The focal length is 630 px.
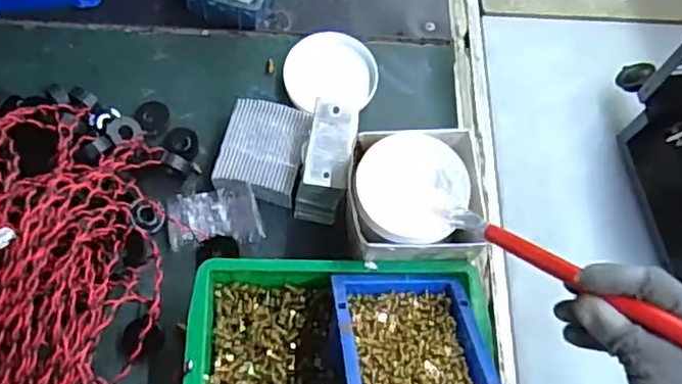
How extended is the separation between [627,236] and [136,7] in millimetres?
593

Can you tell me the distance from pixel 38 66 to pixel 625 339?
60.9 cm

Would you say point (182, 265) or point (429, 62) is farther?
point (429, 62)

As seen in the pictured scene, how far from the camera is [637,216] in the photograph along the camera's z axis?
2.187 feet

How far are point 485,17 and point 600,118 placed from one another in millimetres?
180

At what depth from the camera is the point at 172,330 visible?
58.1cm

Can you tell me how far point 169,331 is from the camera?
1.906 feet

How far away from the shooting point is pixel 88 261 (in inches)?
20.32

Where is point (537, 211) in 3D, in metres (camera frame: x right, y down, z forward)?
(0.208, 0.021, 0.669)

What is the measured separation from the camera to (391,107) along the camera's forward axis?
659 mm

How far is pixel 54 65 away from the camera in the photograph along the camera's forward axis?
26.15 inches

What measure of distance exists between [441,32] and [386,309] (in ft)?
1.18

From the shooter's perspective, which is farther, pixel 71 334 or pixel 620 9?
pixel 620 9

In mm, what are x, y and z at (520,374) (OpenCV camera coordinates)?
(169, 173, 603)

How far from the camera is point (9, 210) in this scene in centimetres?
51.7

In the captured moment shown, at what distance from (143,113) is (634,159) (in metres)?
0.52

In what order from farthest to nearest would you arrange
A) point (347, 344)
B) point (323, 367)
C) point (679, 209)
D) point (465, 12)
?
point (465, 12) → point (679, 209) → point (323, 367) → point (347, 344)

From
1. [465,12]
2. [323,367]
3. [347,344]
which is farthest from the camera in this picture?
[465,12]

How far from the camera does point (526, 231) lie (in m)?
0.66

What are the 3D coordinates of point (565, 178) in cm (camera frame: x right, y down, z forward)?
(24.2, -1.5, 68.3)

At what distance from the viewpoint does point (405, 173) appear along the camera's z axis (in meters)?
0.54

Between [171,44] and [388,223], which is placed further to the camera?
[171,44]

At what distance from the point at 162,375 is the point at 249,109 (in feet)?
0.86
